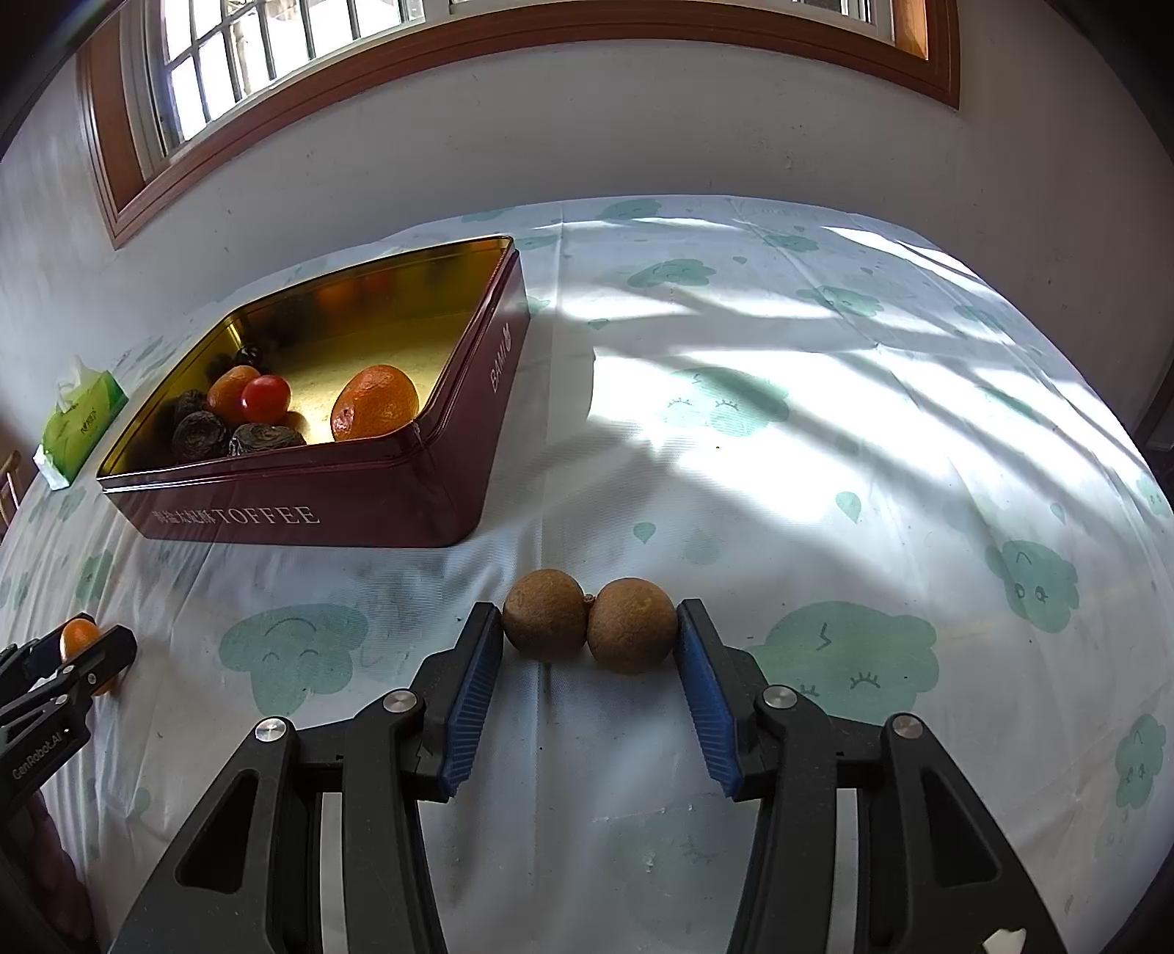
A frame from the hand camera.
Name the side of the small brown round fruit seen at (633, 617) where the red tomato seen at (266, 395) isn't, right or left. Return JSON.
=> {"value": "right"}
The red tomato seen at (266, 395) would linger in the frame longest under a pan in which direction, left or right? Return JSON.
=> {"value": "left"}
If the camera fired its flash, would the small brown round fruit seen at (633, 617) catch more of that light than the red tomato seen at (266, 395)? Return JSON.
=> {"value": "yes"}
